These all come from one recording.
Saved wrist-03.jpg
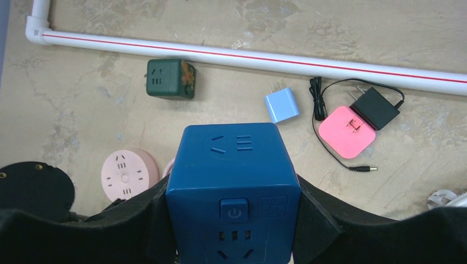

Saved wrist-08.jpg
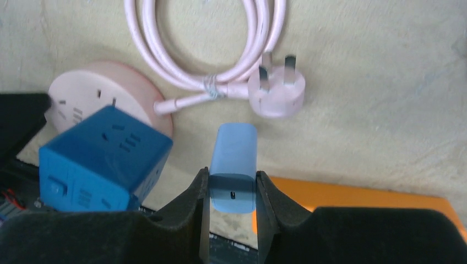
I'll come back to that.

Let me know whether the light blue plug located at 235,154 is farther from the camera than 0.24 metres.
no
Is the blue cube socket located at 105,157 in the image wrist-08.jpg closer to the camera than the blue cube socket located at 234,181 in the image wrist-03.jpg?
no
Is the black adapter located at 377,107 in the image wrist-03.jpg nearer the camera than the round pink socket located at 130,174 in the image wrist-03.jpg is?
yes
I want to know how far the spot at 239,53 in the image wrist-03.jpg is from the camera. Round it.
about 0.36 metres
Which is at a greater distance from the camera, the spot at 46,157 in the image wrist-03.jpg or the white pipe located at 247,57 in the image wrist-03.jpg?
the spot at 46,157 in the image wrist-03.jpg
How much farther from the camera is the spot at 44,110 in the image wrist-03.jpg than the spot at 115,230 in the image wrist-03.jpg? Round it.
about 0.44 metres
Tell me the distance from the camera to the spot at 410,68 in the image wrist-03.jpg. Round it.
about 0.32 metres
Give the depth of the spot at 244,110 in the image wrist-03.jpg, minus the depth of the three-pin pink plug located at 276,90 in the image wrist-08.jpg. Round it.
0.23 metres
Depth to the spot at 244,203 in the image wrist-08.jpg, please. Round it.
about 0.14 metres
